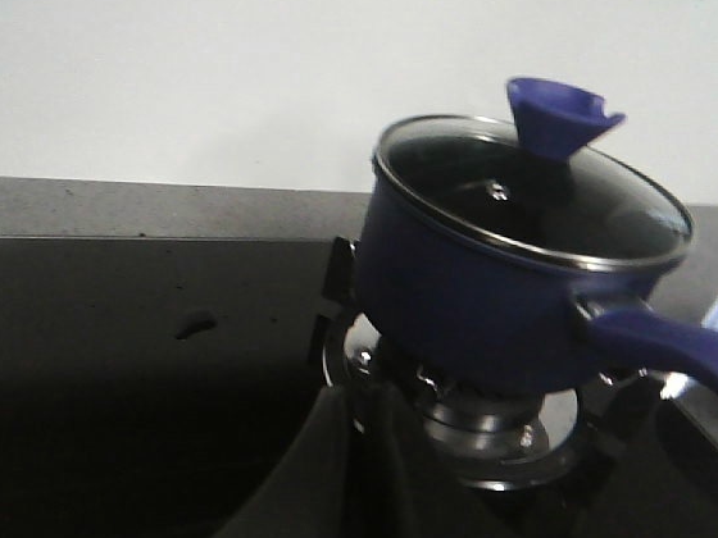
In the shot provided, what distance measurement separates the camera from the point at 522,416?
1.168 ft

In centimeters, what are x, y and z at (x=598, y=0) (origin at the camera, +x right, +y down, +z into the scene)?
(21.7, -24.4, 57.2)

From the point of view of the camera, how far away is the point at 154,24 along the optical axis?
0.480m

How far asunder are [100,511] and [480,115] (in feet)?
1.543

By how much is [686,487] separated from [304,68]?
412 millimetres

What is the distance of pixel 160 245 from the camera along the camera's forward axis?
47.5cm

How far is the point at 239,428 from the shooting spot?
1.151 feet

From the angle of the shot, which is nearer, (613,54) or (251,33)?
(251,33)

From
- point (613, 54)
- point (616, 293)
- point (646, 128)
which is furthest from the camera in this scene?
point (646, 128)

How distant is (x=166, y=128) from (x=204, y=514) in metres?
0.337

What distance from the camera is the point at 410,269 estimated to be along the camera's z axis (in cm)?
30.8

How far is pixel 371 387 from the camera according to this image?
0.379m

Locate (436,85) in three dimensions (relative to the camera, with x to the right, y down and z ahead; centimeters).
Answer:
(7.1, -16.9, 57.7)

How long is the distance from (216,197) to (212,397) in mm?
234

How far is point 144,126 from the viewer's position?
0.524 meters

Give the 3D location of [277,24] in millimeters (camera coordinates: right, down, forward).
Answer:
(-65, -196, 505)

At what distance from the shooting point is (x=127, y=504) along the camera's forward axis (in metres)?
0.301

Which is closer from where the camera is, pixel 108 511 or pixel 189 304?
pixel 108 511

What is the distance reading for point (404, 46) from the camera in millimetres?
546

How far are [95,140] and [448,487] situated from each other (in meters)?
0.512

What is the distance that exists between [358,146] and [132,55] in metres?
0.209

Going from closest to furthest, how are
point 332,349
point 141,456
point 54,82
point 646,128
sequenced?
point 141,456 → point 332,349 → point 54,82 → point 646,128

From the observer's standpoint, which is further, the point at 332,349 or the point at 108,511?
the point at 332,349
